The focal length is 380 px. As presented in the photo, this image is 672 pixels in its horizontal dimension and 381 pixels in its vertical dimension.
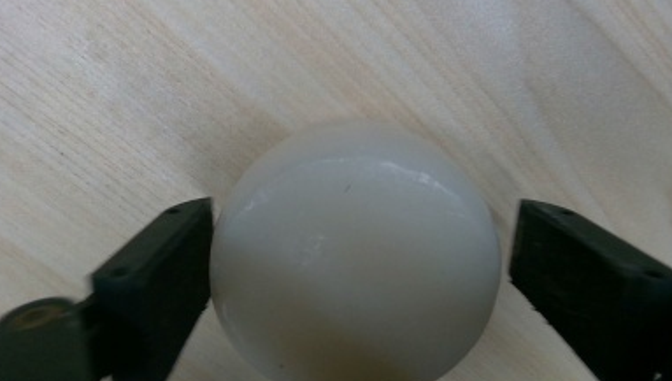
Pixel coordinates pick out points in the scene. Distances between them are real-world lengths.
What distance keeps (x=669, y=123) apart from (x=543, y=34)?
4.7 cm

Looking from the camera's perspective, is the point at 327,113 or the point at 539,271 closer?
the point at 539,271

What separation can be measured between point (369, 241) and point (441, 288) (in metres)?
0.018

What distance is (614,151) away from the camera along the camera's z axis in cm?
11.2

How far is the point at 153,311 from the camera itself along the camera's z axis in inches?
2.47

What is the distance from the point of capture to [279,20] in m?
0.098

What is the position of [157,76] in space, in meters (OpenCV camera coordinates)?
(-0.048, -0.031, 0.102)

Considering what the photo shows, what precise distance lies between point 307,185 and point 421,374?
4.9cm

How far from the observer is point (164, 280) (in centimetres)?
6.6

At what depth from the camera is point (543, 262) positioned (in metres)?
0.084

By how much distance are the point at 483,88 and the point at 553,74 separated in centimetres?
1.9

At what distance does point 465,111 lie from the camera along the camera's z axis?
4.21 inches

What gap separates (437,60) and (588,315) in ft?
0.226

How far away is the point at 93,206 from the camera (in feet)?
0.368

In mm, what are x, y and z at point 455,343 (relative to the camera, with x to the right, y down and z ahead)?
(26, 33, 82)

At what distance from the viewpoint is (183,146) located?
0.353 feet

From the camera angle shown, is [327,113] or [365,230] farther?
[327,113]

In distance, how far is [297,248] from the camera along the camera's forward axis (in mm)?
76

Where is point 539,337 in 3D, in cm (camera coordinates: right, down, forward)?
(7.0, 5.1, 13.1)

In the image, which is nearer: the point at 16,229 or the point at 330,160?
the point at 330,160
